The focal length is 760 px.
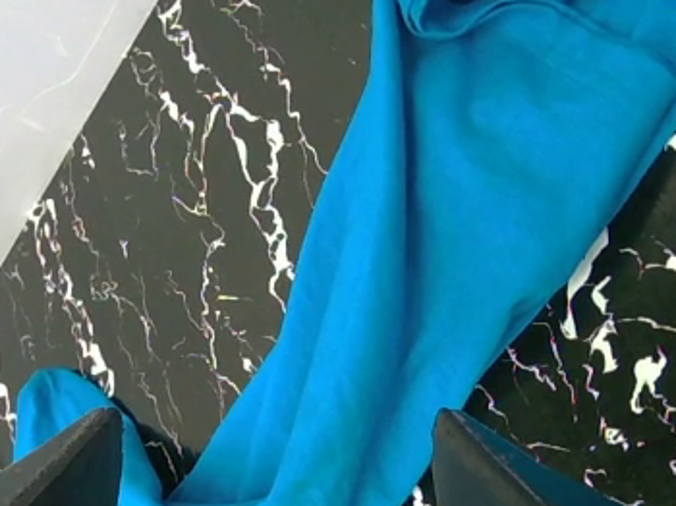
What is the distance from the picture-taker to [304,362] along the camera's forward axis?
35.4 centimetres

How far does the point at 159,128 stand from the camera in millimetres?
526

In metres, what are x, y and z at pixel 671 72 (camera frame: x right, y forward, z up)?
(0.115, 0.278, 0.062)

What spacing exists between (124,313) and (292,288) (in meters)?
0.194

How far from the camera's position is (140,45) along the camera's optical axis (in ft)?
1.838

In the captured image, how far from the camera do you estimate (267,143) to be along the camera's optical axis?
443 mm

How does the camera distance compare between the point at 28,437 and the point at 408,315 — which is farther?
the point at 28,437

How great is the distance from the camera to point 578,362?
29.4 cm

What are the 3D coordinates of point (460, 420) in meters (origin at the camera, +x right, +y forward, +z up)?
(0.022, 0.136, -0.030)

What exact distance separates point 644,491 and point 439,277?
0.110 metres

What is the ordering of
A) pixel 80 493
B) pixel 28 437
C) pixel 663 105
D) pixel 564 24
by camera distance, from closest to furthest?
1. pixel 80 493
2. pixel 663 105
3. pixel 564 24
4. pixel 28 437

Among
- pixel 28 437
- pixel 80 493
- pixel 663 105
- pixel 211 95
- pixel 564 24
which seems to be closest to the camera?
pixel 80 493

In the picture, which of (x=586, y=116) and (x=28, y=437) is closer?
(x=586, y=116)

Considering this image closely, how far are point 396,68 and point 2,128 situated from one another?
38.2cm

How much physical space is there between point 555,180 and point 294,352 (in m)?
0.144

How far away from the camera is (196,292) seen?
46.5cm

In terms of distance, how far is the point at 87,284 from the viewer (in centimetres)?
55.9

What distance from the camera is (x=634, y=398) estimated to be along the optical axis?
0.277m

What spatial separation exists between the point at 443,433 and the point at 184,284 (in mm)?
354

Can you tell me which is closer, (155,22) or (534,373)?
(534,373)

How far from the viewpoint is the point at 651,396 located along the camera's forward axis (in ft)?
0.896

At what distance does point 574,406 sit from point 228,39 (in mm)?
317

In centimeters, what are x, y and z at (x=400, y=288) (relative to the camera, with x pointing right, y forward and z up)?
(2.5, 31.3, -1.5)
